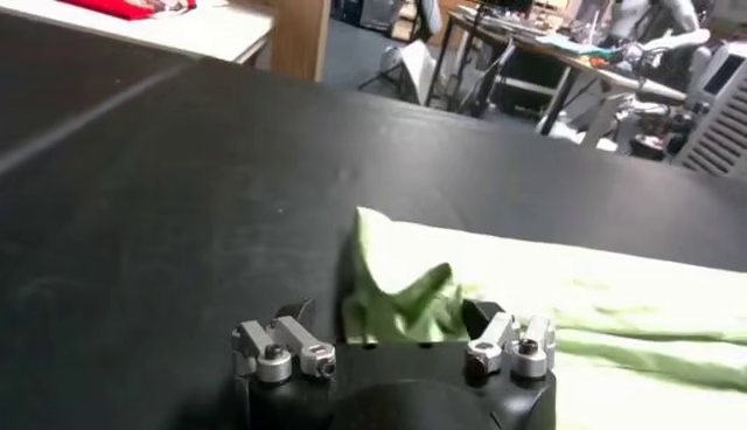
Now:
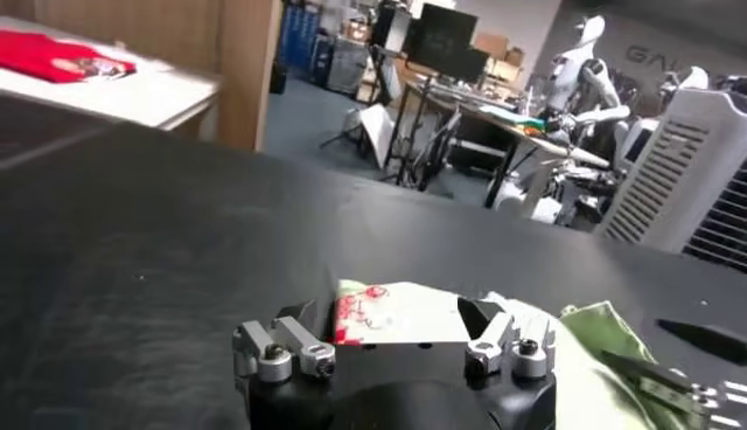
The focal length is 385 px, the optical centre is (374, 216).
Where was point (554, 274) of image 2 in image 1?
[667, 210]
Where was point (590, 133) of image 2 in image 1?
[655, 64]
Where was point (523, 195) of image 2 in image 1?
[581, 134]
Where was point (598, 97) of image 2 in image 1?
[669, 21]
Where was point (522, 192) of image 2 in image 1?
[578, 131]
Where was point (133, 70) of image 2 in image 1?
[194, 5]
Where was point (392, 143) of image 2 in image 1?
[434, 83]
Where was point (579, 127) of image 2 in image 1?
[645, 58]
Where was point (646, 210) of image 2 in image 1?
[732, 147]
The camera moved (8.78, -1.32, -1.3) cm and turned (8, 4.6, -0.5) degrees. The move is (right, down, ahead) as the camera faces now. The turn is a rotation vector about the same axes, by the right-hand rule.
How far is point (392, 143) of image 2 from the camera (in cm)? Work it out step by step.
Same point in image 1: (434, 83)
Lens distortion: small
With the camera's turn undone = (434, 83) rotated by (-8, -4.6, 0.5) degrees = (402, 142)
Parallax in x = 402 − 392 = 10 px
Pixels from centre = 402 − 374 = 28 px
Depth = (focal length × move right − pixels from centre × move ahead) / parallax = (385 × 8.78 − 28 × (-1.3)) / 10 = (3380.3 − (-36.4)) / 10 = 3416.7 / 10 = 341.7 cm
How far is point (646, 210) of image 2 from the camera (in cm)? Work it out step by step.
Same point in image 1: (732, 147)
Lens distortion: small
With the camera's turn undone = (732, 147) rotated by (-8, -4.6, 0.5) degrees = (674, 207)
Parallax in x = 674 − 646 = 28 px
Pixels from centre = 674 − 374 = 300 px
Depth = (focal length × move right − pixels from centre × move ahead) / parallax = (385 × 8.78 − 300 × (-1.3)) / 28 = (3380.3 − (-390)) / 28 = 3770.3 / 28 = 134.7 cm
